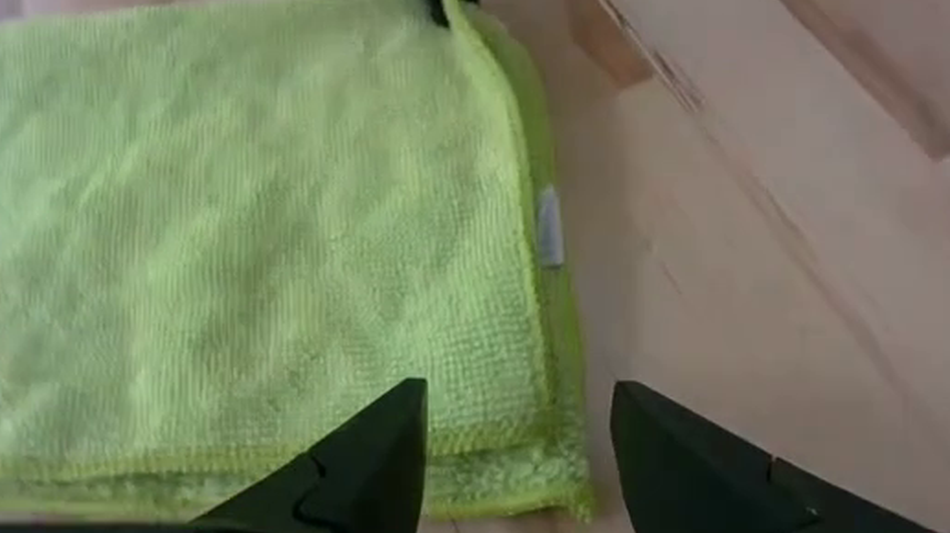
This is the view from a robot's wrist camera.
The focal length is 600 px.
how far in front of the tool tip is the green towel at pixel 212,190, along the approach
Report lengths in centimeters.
I'd say 7.0 centimeters.

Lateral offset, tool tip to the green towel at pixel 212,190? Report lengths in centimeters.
Roughly 8.4 centimeters left.

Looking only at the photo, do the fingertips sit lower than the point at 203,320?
Yes.

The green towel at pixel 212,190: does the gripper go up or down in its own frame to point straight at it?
It's up in the gripper's frame.

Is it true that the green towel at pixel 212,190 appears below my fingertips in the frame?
No.

